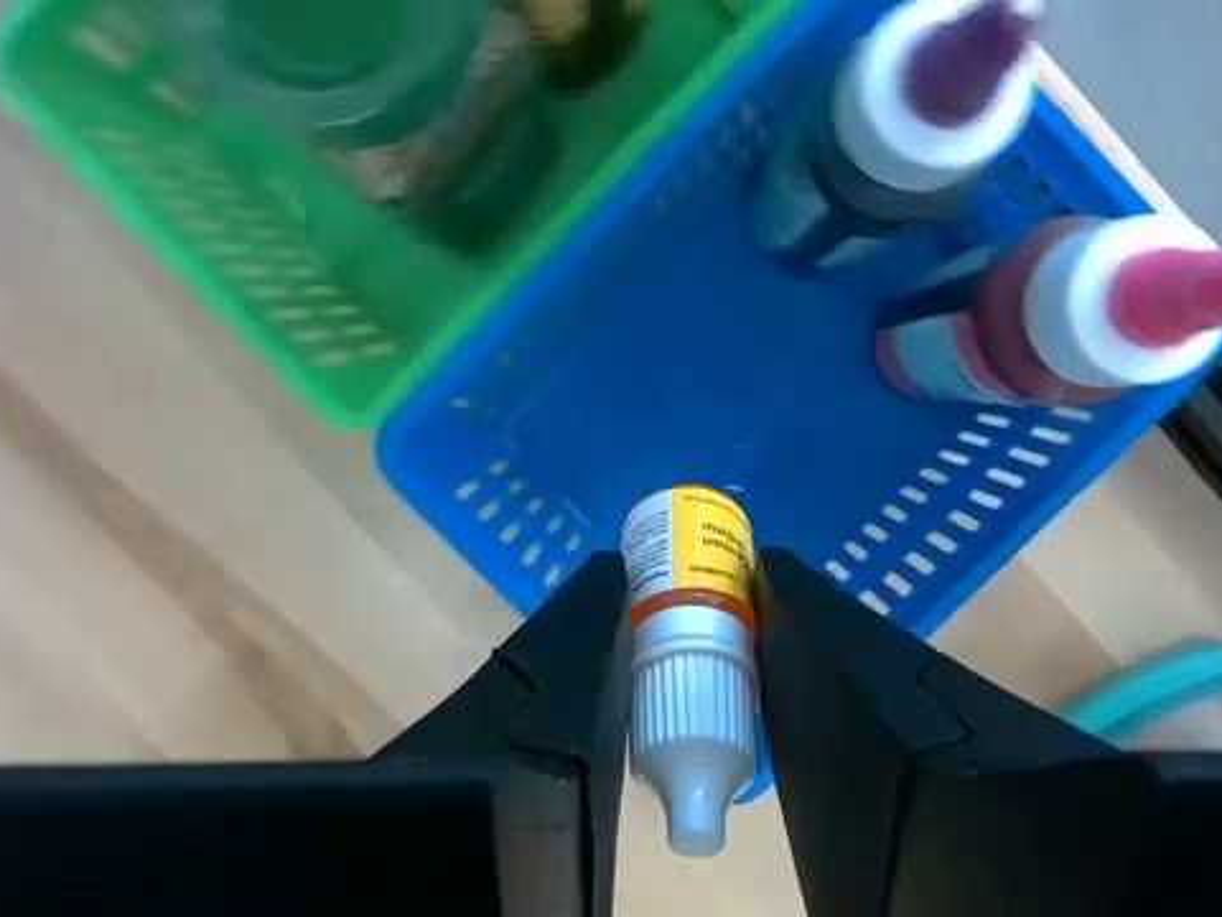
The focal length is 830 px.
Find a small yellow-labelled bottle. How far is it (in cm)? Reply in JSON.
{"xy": [691, 625], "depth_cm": 9.1}
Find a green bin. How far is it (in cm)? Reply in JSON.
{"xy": [276, 255], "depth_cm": 20.7}
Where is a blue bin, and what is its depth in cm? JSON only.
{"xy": [706, 406], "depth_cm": 22.9}
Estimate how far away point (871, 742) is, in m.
0.065
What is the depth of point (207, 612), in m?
0.235
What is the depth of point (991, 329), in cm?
15.4
